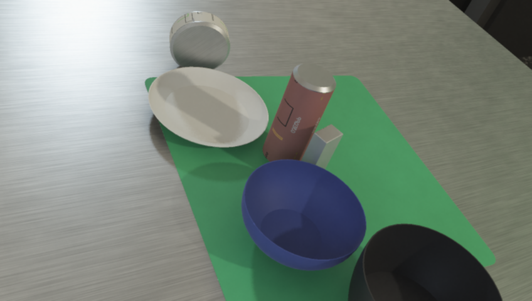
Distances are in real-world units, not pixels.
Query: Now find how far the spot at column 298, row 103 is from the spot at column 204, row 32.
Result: Around 202 millimetres
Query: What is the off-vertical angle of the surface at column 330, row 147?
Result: Around 0°
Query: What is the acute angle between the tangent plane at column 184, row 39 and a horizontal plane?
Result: Around 90°
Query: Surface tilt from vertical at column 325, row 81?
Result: Around 90°
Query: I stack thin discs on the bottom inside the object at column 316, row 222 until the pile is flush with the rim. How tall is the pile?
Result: Around 50 millimetres
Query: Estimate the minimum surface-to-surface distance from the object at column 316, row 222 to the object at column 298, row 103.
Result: Around 36 millimetres
